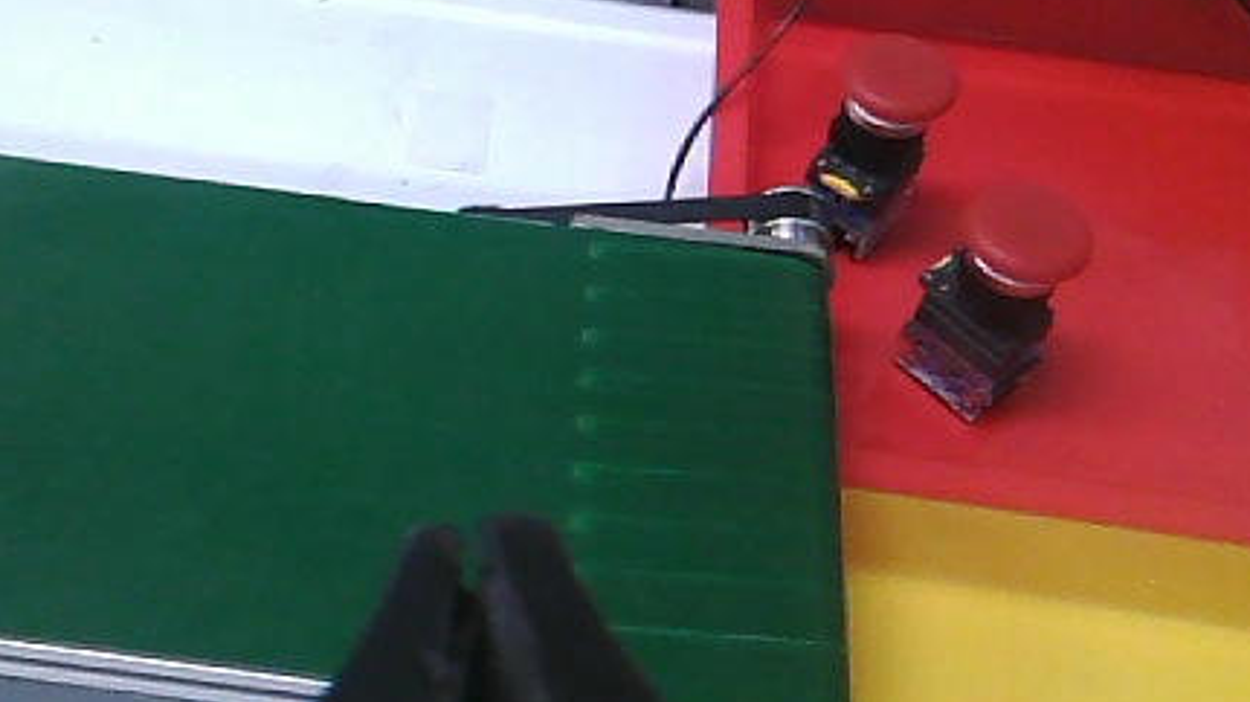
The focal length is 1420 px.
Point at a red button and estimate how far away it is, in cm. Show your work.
Pixel: (1025, 233)
Opposite edges: (982, 192), (1068, 278)
Size in the image = sqrt((1068 - 982)^2 + (278 - 192)^2) = 122 px
Physical size ≈ 3.6 cm
Distance = focal length * physical size / size in the image = 1420 * 3.6 / 122 = 41.9 cm
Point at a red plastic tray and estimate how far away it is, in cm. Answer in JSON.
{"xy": [1219, 395], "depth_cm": 48.2}
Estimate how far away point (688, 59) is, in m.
0.576
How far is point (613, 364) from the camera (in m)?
0.396
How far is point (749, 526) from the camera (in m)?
0.368
